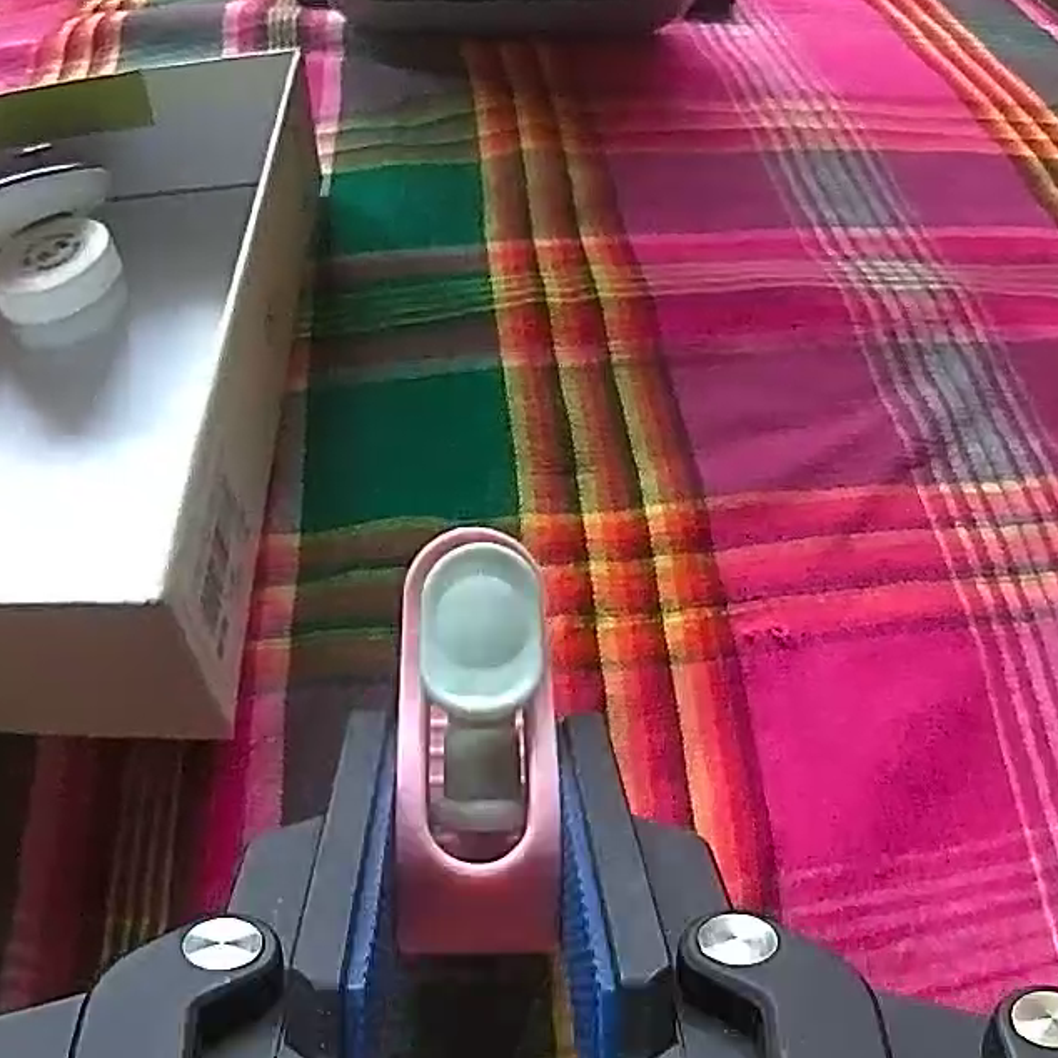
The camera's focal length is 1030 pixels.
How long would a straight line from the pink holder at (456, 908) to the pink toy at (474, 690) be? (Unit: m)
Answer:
0.024 metres.
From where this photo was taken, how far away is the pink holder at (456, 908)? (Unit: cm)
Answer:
10.3 centimetres.
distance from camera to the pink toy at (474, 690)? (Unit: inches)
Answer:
4.4 inches.
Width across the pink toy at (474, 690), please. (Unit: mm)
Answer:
17 millimetres.
